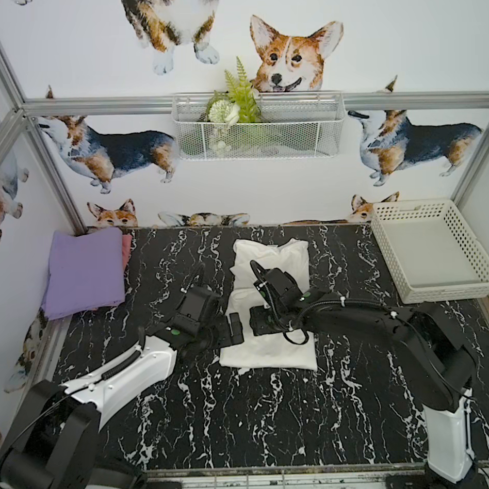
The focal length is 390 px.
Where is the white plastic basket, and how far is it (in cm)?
(434, 255), 112.4 cm
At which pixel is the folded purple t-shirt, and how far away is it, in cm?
(86, 272), 107.1 cm
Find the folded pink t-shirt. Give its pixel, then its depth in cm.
(126, 239), 118.6 cm
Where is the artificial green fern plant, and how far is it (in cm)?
(235, 103), 83.4 cm
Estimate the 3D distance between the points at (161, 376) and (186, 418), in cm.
31.3
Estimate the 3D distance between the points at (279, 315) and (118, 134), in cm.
65.7
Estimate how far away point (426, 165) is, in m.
1.118
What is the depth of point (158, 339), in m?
0.622
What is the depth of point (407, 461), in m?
0.804
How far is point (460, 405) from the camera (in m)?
0.557
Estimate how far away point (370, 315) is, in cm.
60.1
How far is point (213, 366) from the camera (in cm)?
93.8
